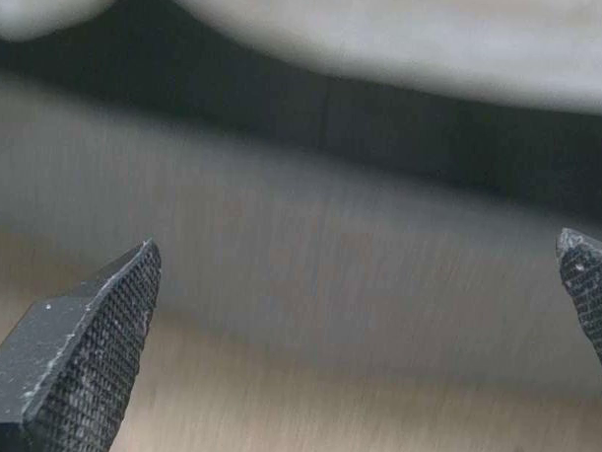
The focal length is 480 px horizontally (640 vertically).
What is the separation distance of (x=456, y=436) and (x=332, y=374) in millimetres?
144

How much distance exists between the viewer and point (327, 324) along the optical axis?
0.514 metres

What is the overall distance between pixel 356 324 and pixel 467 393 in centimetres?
15.5

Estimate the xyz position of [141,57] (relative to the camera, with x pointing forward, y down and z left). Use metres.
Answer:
(0.413, -0.108, 0.136)

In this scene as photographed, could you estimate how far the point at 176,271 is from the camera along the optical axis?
51.6 centimetres

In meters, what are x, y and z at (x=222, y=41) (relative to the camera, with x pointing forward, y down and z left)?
(0.391, -0.112, 0.064)

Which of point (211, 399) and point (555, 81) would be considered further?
point (211, 399)

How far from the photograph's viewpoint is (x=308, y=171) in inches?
17.41

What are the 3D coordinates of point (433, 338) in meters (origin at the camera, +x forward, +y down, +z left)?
(0.515, 0.092, -0.144)

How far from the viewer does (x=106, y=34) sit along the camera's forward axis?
1.341 ft

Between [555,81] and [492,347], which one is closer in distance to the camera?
[555,81]

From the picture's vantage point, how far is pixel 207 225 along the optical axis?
1.569ft

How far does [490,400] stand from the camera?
0.544 metres

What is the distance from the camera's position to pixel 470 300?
487 millimetres

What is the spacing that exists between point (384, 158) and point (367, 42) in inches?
3.73

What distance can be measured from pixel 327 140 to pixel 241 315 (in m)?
0.183

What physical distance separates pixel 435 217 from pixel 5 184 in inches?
18.14

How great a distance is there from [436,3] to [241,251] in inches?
10.05

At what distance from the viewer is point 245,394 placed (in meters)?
0.499

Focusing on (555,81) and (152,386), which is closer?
(555,81)

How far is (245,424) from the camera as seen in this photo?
0.478 m
